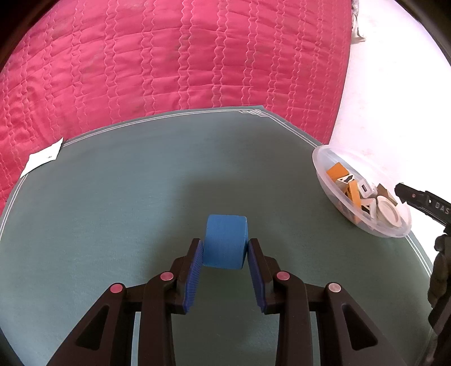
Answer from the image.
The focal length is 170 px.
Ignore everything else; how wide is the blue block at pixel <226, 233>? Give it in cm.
3.0 cm
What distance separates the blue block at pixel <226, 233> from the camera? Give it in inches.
4.6 in
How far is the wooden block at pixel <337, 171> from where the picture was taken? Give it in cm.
25.0 cm
